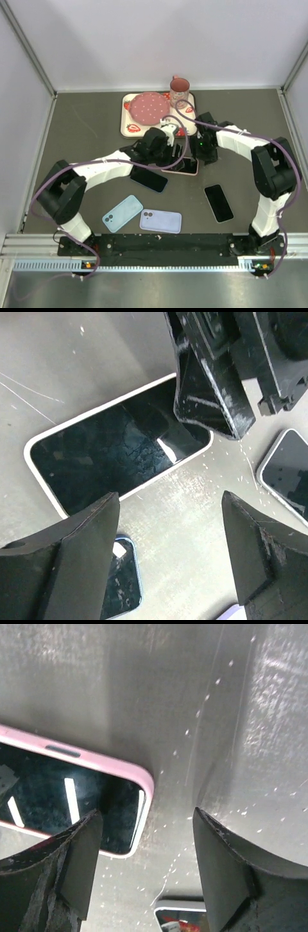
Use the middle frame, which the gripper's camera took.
Question: checking depth order, the grey worktop at (x=178, y=536) or the surface at (x=60, y=422) nearer the camera?
[A] the grey worktop at (x=178, y=536)
[B] the surface at (x=60, y=422)
Answer: B

Question: checking depth order, the surface at (x=118, y=327) or the surface at (x=303, y=489) nearer the camera?
[A] the surface at (x=118, y=327)
[B] the surface at (x=303, y=489)
Answer: A

Question: checking depth order, the surface at (x=58, y=374) or the surface at (x=195, y=383) nearer the camera?
[A] the surface at (x=195, y=383)
[B] the surface at (x=58, y=374)
Answer: A

Question: i need the depth for the surface at (x=37, y=456)
[A] 4.2 in
[B] 2.3 in
[C] 7.6 in
Answer: C

Question: Say how far the surface at (x=195, y=383) is from the grey worktop at (x=178, y=536).
[A] 5.8 in
[B] 10.5 in
Answer: A

Question: How far would I have to move to get from the surface at (x=135, y=425) to the phone at (x=107, y=456) in a straight line?
[A] 0.8 in
[B] 0.3 in
[C] 0.5 in
[D] 1.4 in
Answer: D

Question: how far between the surface at (x=118, y=327) and the surface at (x=303, y=489)
[A] 21.0 in
[B] 10.2 in
Answer: B

